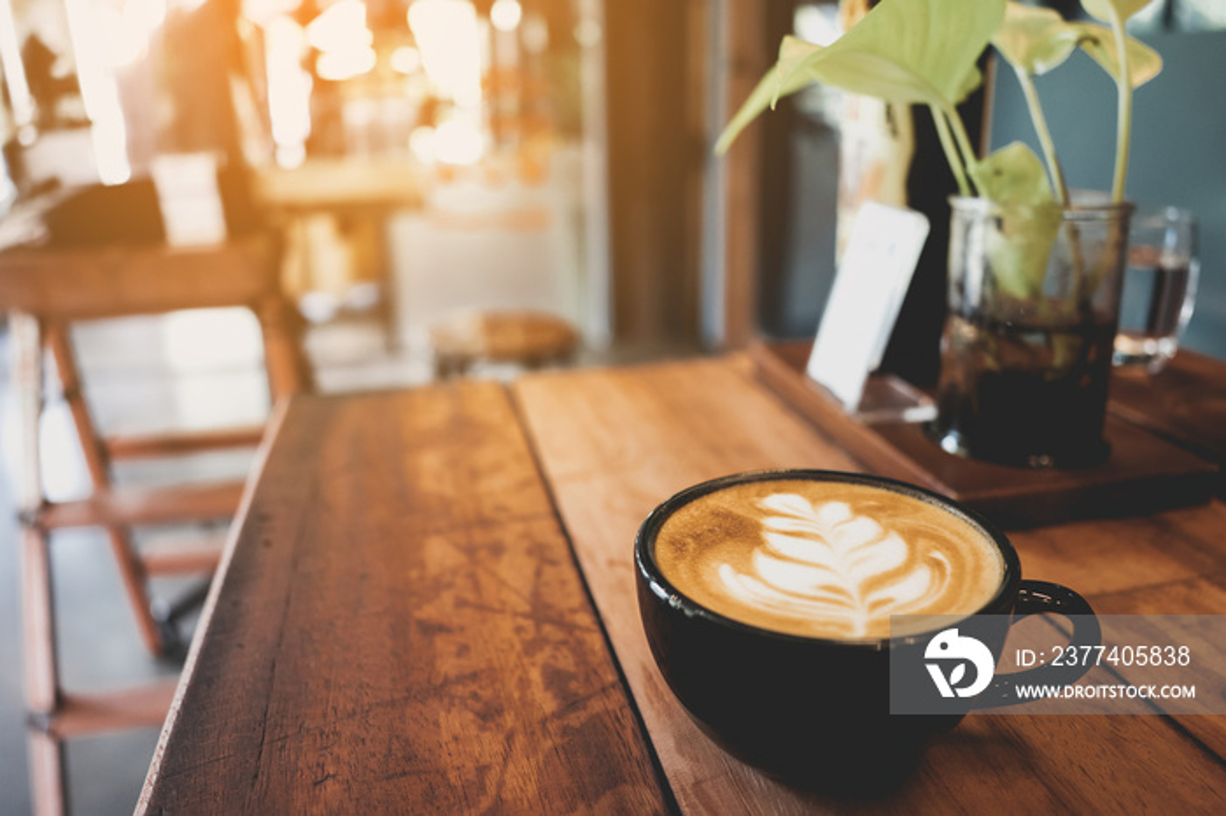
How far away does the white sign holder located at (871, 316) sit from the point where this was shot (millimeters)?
approximately 583 millimeters

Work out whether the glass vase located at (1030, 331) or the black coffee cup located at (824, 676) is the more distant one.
the glass vase

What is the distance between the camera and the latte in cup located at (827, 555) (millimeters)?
approximately 383 millimeters

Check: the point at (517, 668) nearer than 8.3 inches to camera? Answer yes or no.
no

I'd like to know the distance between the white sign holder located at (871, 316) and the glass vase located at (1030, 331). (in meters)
approximately 0.090 meters

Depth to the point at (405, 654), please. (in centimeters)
approximately 44.2 centimeters

